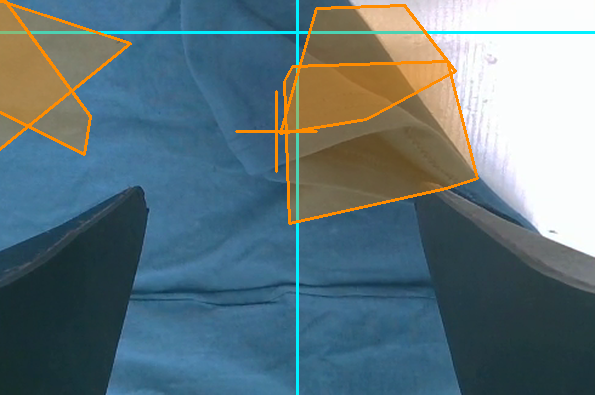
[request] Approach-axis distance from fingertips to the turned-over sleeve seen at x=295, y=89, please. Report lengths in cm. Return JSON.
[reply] {"result_cm": 5.6}
